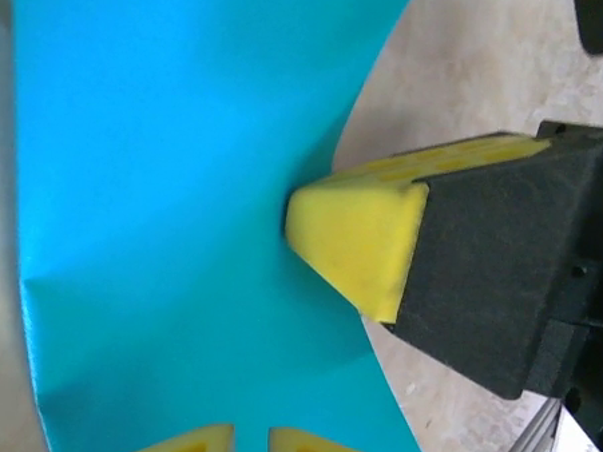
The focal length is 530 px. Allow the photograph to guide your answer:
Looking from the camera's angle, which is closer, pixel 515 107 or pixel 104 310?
pixel 104 310

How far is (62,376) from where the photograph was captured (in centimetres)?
9.4

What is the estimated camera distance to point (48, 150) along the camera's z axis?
0.279 ft

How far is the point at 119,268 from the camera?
0.334 feet

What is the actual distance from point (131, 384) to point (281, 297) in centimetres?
5.1

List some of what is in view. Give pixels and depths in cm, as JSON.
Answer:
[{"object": "paper", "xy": [178, 135], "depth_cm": 10.8}]

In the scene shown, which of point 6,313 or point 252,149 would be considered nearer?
point 6,313

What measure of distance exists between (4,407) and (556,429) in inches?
28.85

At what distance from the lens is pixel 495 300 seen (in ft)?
0.391

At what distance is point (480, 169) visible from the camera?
11.3cm

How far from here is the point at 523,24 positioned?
27.4 centimetres

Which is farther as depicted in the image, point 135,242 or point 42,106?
point 135,242

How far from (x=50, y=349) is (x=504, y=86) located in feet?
0.806

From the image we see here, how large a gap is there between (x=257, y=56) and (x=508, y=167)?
0.192 ft

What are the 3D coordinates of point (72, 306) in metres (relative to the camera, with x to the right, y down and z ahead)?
(-0.043, 0.015, 0.094)

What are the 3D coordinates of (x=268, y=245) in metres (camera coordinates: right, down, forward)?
(-0.009, 0.005, 0.139)

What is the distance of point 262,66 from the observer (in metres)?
0.121

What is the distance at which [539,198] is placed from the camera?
0.113m
